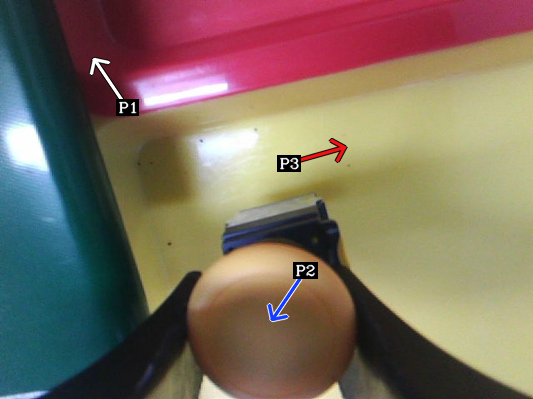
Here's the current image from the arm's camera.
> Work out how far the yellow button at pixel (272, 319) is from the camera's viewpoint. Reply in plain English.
Maybe 0.089 metres.
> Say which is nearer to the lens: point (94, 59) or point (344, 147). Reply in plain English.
Point (94, 59) is closer to the camera.
